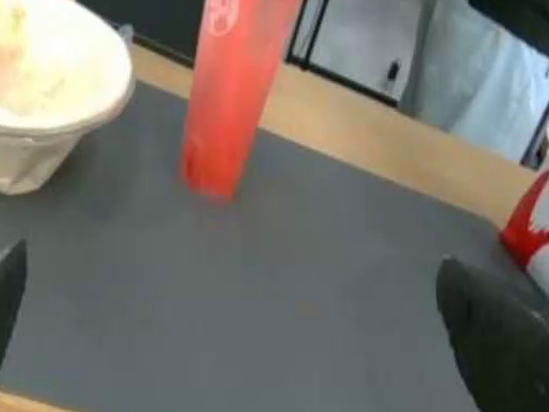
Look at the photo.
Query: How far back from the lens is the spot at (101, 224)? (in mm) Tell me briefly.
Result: That's 383 mm.
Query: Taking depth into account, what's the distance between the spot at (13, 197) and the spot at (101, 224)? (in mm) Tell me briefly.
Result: About 64 mm.
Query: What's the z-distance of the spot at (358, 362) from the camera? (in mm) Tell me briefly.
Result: The depth is 398 mm.
